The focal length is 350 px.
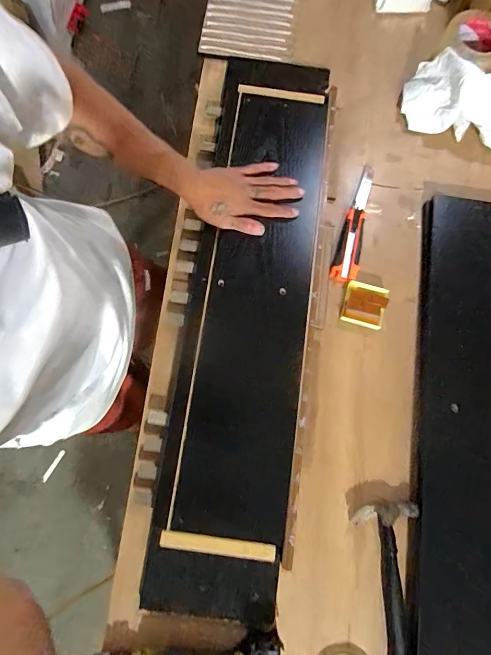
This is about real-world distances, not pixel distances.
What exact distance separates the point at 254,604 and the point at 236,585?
0.098ft

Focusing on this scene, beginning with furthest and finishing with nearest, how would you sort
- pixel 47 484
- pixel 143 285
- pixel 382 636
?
1. pixel 47 484
2. pixel 143 285
3. pixel 382 636

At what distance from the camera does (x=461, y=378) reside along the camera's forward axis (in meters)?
0.552

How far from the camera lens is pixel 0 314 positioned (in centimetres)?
28.7

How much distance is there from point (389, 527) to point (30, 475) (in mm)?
1347

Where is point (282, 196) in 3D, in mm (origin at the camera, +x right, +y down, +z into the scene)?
(60, -209, 562)

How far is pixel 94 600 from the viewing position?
0.704 m

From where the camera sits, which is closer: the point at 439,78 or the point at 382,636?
the point at 382,636

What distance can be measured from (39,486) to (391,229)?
4.829ft

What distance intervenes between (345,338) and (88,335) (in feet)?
1.236

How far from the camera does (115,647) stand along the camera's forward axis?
45.4cm

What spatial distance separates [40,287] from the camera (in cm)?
33.7

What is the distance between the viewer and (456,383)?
0.554m

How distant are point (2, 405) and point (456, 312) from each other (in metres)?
0.627

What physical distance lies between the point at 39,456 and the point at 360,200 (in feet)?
4.710

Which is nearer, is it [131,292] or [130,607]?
[130,607]

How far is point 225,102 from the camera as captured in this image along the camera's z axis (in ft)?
2.043

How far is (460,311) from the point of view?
0.575m

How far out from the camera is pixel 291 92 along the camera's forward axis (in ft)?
2.006

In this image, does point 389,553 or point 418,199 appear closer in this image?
point 389,553

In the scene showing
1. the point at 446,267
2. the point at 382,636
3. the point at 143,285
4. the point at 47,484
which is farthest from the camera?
the point at 47,484

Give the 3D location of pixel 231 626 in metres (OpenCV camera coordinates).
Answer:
(-0.019, 0.390, 0.458)

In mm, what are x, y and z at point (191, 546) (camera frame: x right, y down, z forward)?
(-69, 284, 457)
